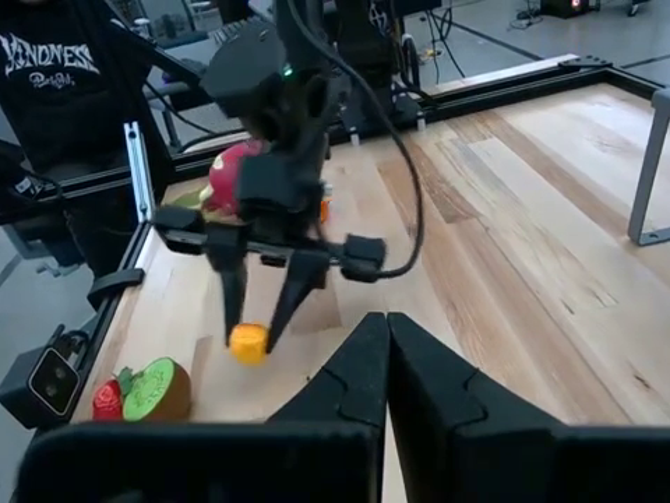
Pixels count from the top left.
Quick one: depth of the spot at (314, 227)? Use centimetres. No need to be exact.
around 37 centimetres
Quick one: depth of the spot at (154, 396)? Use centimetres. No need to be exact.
around 33 centimetres
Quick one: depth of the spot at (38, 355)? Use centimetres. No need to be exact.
around 36 centimetres
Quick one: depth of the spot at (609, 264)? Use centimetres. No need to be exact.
around 39 centimetres
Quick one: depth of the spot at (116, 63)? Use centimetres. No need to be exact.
around 63 centimetres
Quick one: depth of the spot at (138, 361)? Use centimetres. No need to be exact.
around 41 centimetres
